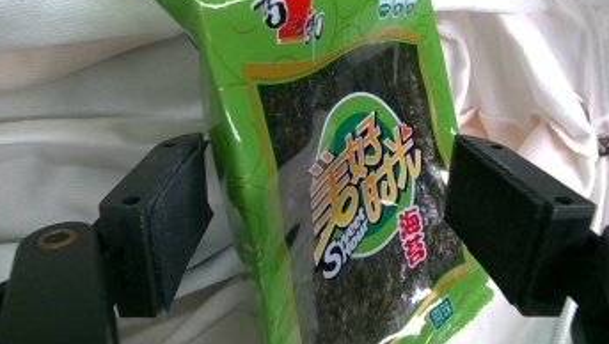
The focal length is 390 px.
Q: Which object, the spot at pixel (119, 258) or the spot at pixel (126, 126), has more distance to the camera?
A: The spot at pixel (126, 126).
Q: Estimate the true distance between the spot at pixel (327, 116) and the spot at pixel (157, 156). Use cm.
A: 4.6 cm.
Q: What distance separates the spot at pixel (380, 343) from the spot at pixel (442, 174) in cm?
A: 6.4 cm.
Q: The spot at pixel (442, 174) is how far from the camera in cm?
A: 14.6 cm.
Q: Could you estimate how far the spot at pixel (327, 116) is from the camera in cm?
A: 10.6 cm.
Q: Give me the range from the camera to the spot at pixel (157, 156). Use cm.
A: 8.7 cm.
Q: in the picture how much farther away the spot at pixel (380, 343) is than the spot at pixel (254, 277)
Use cm.
A: 2.7 cm.
